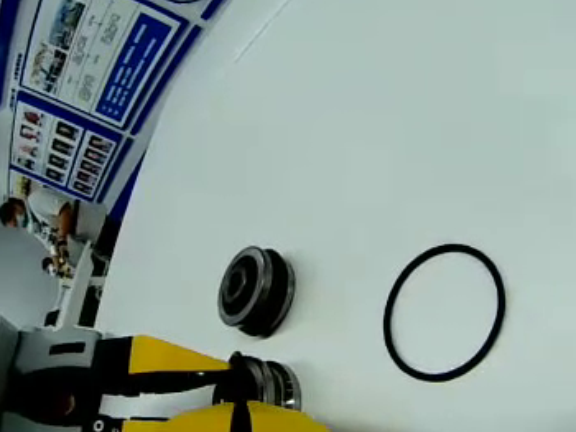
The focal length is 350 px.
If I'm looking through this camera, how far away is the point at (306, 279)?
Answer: Somewhere near 0.159 meters.
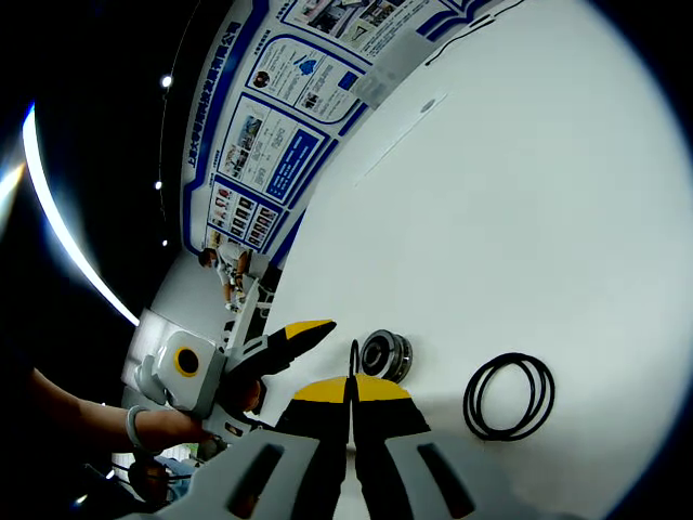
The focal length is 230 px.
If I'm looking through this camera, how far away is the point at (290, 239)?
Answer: Somewhere near 3.348 meters.
